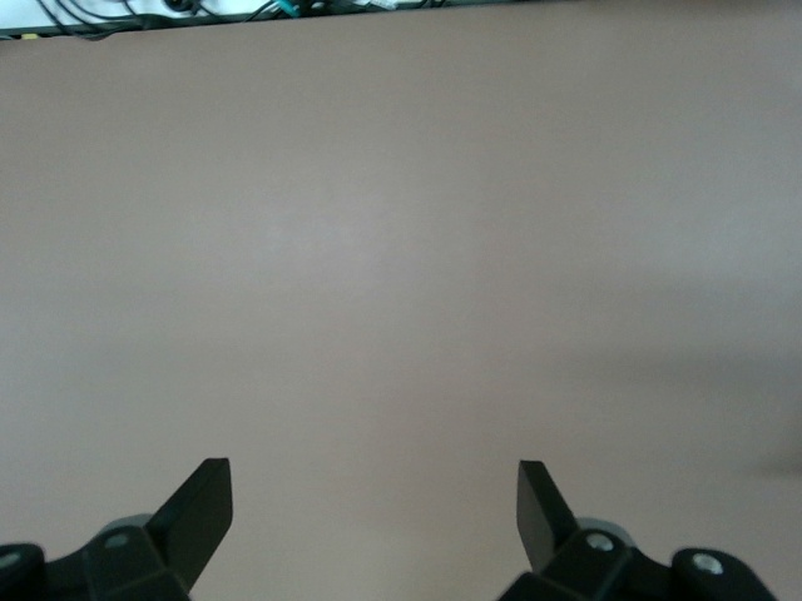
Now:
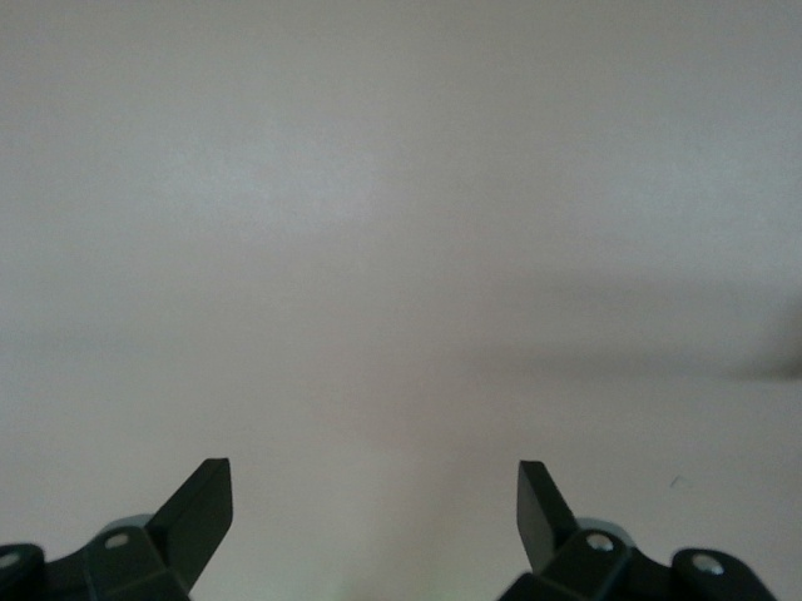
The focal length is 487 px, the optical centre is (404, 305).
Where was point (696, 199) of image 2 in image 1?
[695, 288]
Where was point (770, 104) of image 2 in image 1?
[767, 190]
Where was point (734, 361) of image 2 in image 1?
[755, 457]
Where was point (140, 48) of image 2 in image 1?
[158, 168]
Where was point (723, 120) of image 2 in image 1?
[718, 208]
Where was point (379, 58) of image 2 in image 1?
[367, 165]
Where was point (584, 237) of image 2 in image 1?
[579, 329]
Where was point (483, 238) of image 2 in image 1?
[475, 332]
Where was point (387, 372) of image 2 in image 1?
[387, 464]
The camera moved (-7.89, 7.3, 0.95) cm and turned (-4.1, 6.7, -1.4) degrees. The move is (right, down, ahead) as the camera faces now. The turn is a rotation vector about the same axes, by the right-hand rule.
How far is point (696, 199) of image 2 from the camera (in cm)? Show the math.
Same point in image 1: (695, 288)
Lens distortion: small
Without the rotation = (695, 288) rotated by (4.1, -6.7, 1.4) degrees = (624, 261)
Parallax in x = 624 - 696 = -72 px
Pixels from centre = 624 - 404 = 220 px
Depth = (focal length × move right - pixels from centre × move ahead) / parallax = (487 × (-7.89) - 220 × 0.95) / (-72) = (-3842.43 - 209) / (-72) = -4051.43 / (-72) = 56.3 cm
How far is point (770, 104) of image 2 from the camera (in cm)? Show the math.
Same point in image 1: (767, 190)
Lens distortion: small
Without the rotation = (767, 190) rotated by (4.1, -6.7, 1.4) degrees = (694, 171)
Parallax in x = 694 - 770 = -76 px
Pixels from centre = 694 - 404 = 290 px
Depth = (focal length × move right - pixels from centre × move ahead) / parallax = (487 × (-7.89) - 290 × 0.95) / (-76) = (-3842.43 - 275.5) / (-76) = -4117.93 / (-76) = 54.2 cm
